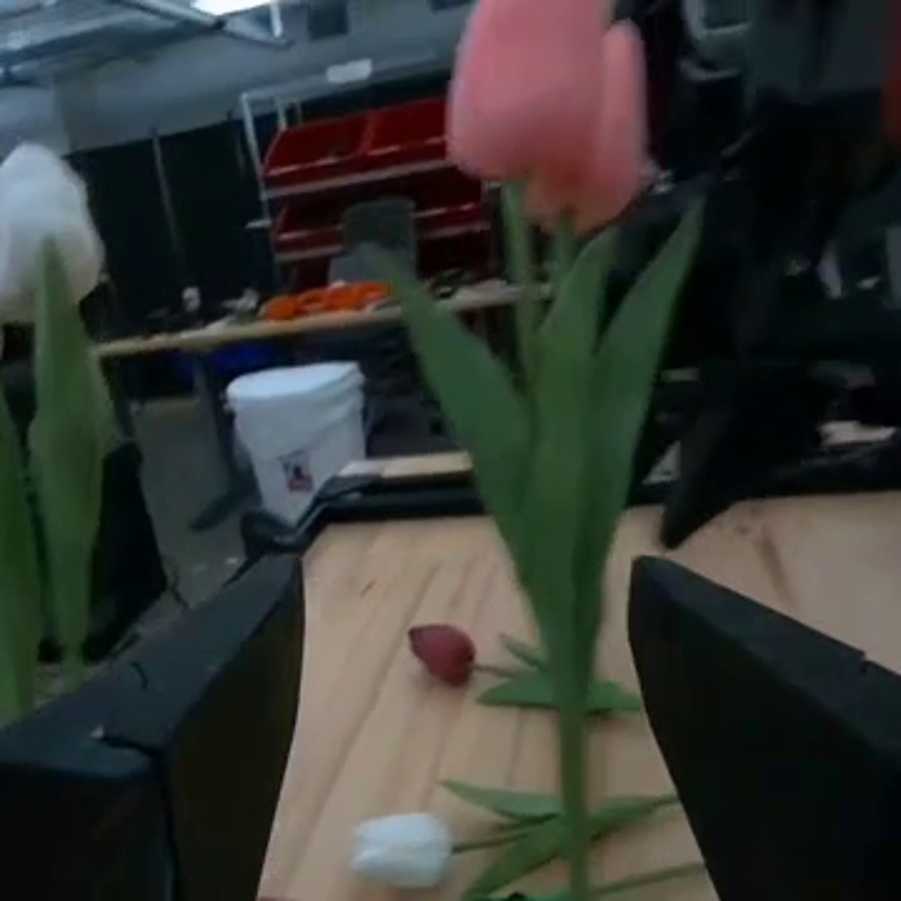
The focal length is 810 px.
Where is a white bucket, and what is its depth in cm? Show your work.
Location: (296, 429)
Edges: (240, 455), (363, 430)
Span in the image = sqrt((363 - 240)**2 + (455 - 430)**2) = 126 px
Physical span ~ 42.7 cm
Distance from the camera = focal length * physical span / span in the image = 810 * 42.7 / 126 = 274.5 cm
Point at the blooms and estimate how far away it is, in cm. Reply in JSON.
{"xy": [541, 101], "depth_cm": 16.6}
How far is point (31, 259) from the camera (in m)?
0.209
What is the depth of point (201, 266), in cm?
424.4
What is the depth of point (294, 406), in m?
2.567
